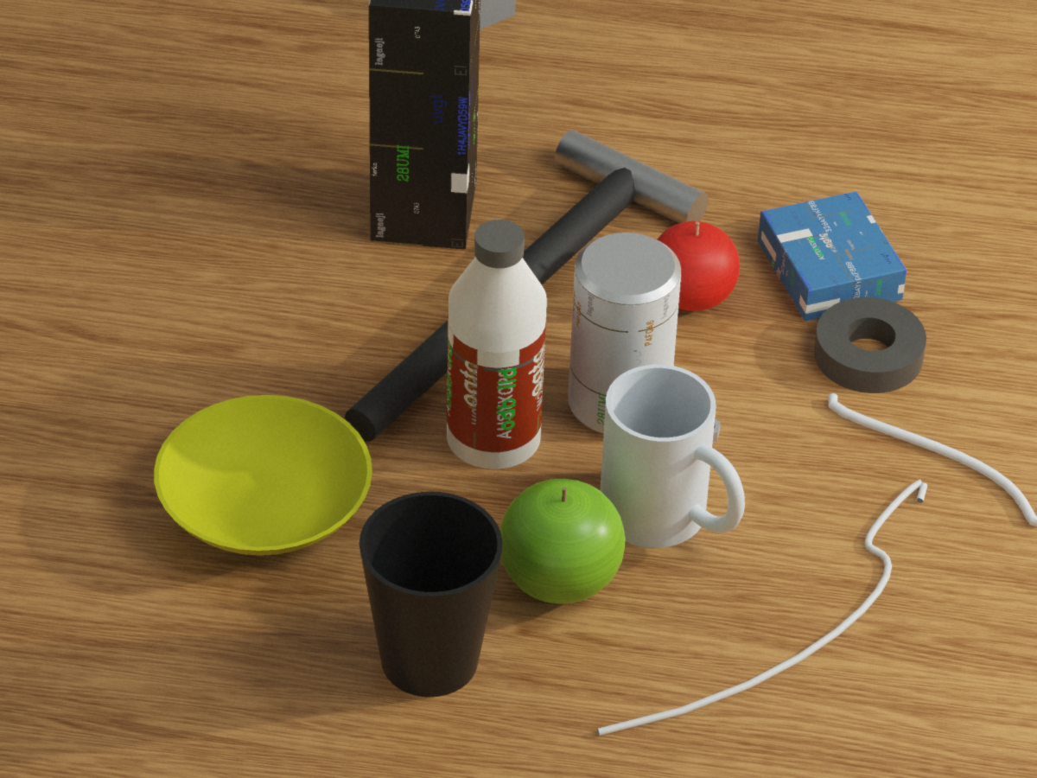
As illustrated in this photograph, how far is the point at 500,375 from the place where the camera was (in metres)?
2.00

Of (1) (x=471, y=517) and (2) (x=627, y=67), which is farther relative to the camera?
(2) (x=627, y=67)

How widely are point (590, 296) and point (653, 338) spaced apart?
50 millimetres

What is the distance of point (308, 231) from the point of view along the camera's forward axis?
2216 millimetres

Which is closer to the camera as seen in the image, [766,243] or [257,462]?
[257,462]

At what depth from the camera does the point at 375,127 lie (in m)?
2.14

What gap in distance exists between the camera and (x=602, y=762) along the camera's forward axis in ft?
6.20

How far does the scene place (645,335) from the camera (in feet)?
6.62

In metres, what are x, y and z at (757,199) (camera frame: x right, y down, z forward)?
(0.165, -0.131, 2.253)

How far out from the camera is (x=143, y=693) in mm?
1918

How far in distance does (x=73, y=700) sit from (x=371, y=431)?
0.27m

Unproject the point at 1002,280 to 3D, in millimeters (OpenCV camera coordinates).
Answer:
(326, -73, 2199)

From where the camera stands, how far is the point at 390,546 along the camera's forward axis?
6.264 ft

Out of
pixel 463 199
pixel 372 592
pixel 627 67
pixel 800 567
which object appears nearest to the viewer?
pixel 372 592

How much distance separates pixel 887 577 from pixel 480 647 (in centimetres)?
26.3

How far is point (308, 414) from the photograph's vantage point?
6.737 feet

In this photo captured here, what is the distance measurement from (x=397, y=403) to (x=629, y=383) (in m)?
0.16

